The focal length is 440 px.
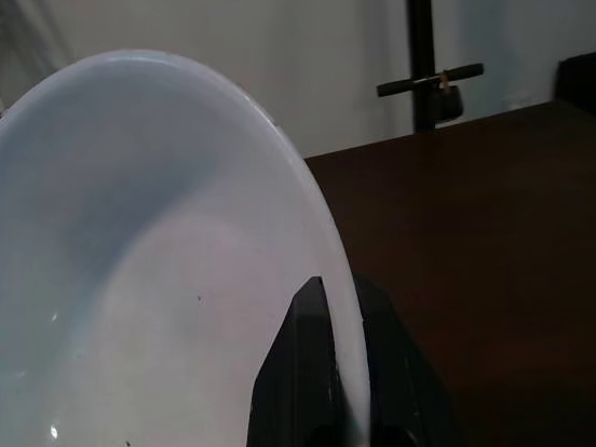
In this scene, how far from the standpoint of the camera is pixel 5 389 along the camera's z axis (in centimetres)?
14.0

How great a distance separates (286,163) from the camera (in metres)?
0.080

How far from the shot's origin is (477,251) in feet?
1.122

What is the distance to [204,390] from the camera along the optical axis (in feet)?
0.407

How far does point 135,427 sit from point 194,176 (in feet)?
0.264

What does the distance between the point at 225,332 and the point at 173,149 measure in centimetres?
5.3

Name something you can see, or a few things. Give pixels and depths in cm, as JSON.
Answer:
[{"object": "bowl", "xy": [133, 281], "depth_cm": 14.3}]

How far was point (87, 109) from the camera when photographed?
118 millimetres

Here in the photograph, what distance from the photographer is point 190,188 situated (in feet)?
0.413

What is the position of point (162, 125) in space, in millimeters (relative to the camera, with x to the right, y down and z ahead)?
(-36, -26, 114)

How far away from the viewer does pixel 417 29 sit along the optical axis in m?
0.931

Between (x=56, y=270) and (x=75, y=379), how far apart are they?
0.038 m

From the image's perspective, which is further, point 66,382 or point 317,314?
point 66,382

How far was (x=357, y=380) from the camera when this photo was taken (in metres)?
0.070

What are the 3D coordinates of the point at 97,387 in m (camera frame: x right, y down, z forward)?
(-0.066, 0.054, 0.140)

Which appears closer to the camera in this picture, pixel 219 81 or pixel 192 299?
pixel 219 81
